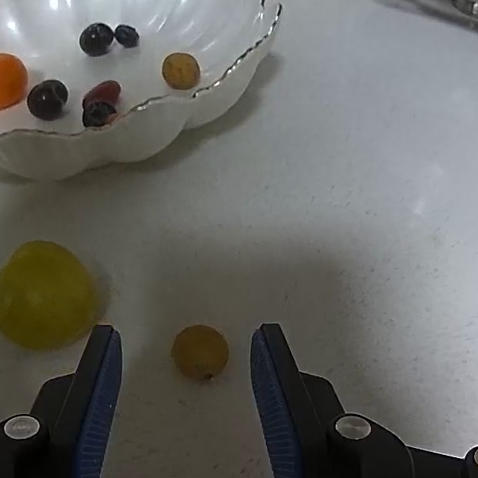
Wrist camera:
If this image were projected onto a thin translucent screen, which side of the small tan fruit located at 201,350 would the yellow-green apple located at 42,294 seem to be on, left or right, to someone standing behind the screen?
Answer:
Right.
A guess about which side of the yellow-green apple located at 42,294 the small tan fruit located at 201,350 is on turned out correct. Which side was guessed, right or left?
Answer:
Right.
